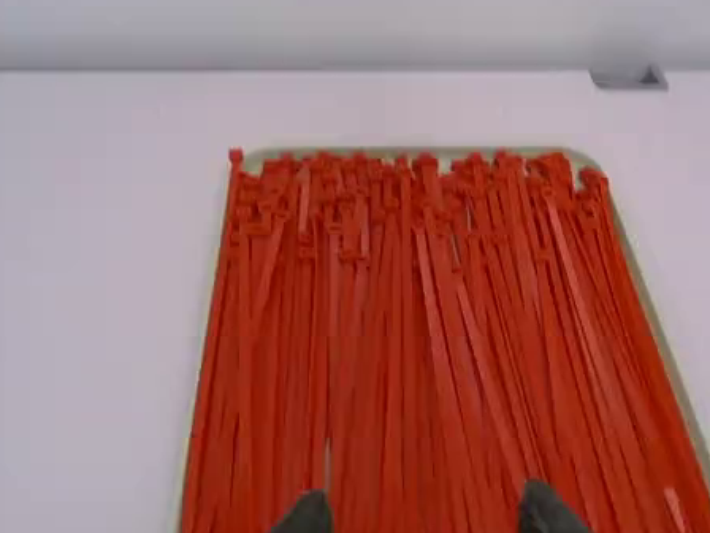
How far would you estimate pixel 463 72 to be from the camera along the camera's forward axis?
53.6 cm

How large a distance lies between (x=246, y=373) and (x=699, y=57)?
19.86 inches

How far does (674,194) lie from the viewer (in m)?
0.43

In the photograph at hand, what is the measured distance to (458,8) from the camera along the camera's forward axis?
0.52 metres

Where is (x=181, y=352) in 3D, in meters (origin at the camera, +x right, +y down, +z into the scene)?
(-0.096, 0.048, 0.355)

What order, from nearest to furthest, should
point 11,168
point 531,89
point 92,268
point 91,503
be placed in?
point 91,503 → point 92,268 → point 11,168 → point 531,89

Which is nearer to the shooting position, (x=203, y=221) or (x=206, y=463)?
(x=206, y=463)

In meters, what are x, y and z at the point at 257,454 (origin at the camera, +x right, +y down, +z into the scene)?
(-0.048, 0.093, 0.311)

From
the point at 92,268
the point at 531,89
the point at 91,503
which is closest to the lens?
the point at 91,503

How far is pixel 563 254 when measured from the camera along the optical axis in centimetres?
37.9

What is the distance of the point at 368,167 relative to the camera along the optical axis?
1.445 feet

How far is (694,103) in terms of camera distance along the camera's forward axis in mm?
502

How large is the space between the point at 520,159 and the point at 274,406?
0.25m

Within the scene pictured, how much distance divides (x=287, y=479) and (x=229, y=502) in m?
0.03

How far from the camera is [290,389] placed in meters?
0.33

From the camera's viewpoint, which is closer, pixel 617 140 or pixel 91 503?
pixel 91 503

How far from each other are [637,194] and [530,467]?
0.23m

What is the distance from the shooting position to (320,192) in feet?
1.40

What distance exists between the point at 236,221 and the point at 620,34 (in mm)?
383

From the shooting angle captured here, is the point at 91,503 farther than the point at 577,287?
No

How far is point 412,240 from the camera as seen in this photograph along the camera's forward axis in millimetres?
395

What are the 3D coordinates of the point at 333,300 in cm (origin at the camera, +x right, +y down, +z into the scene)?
(-1.2, 2.0, 36.4)

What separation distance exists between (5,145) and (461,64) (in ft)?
1.21
